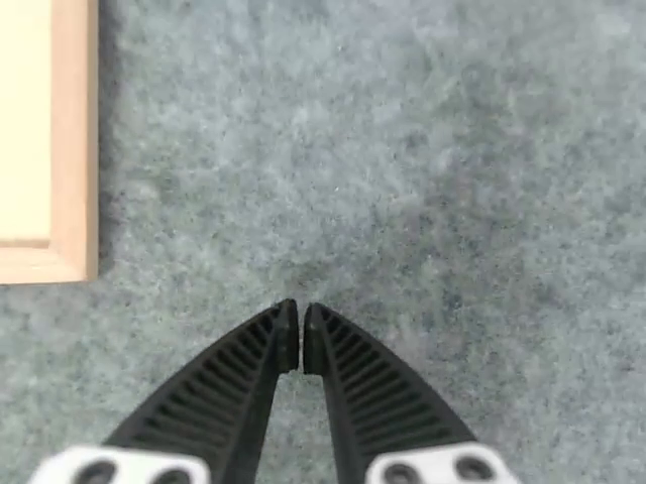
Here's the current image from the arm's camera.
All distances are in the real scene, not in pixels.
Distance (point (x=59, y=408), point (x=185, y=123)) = 94 mm
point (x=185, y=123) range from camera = 146 mm
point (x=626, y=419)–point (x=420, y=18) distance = 158 mm
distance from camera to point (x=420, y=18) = 158 mm
